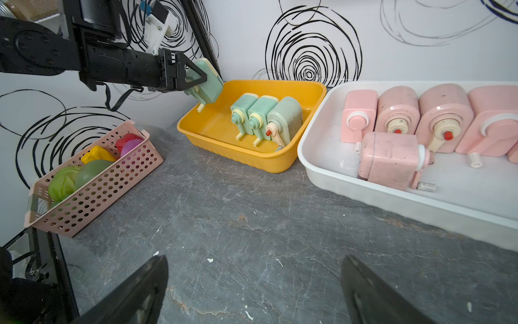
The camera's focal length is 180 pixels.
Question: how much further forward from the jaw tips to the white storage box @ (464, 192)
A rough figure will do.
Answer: Around 15 centimetres.

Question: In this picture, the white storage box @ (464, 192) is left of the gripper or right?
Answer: Right.

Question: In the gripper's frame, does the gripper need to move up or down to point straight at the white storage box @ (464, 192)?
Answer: Down.

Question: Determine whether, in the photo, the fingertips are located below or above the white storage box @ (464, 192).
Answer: Below.

